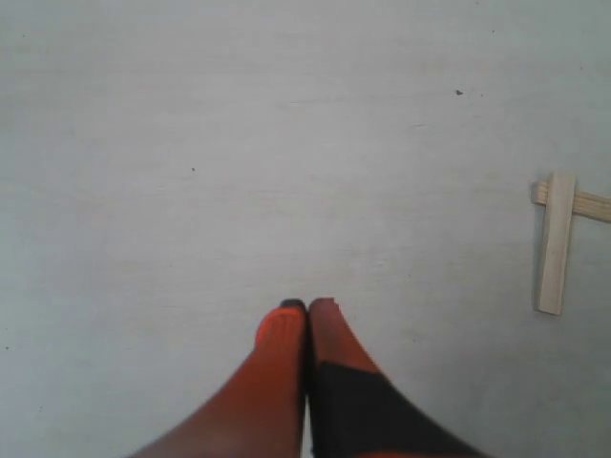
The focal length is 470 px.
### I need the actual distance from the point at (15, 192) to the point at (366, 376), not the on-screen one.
0.289 m

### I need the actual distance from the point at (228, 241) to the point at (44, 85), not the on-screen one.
0.161 m

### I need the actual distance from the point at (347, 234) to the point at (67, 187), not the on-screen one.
0.188 m

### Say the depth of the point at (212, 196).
0.323 m

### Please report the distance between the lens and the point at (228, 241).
0.317 m

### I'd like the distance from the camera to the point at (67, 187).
0.303 m

